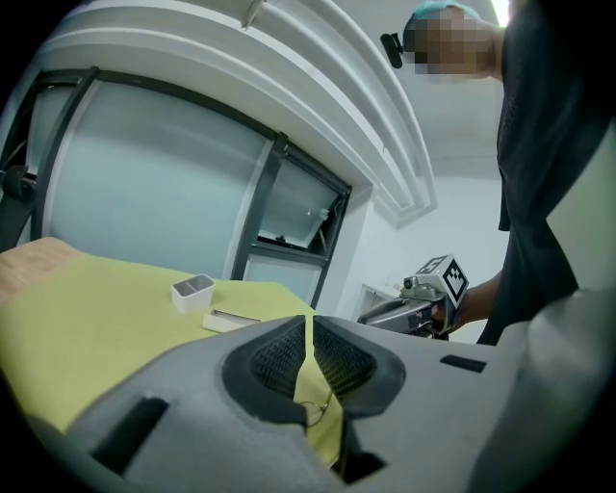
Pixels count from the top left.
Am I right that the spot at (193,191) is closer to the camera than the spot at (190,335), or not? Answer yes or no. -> no
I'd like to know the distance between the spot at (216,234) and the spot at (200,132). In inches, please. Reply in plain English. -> ~28.3 inches
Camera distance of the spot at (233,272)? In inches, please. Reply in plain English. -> 38.0 inches.
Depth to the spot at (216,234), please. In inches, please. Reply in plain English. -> It's 36.5 inches away.
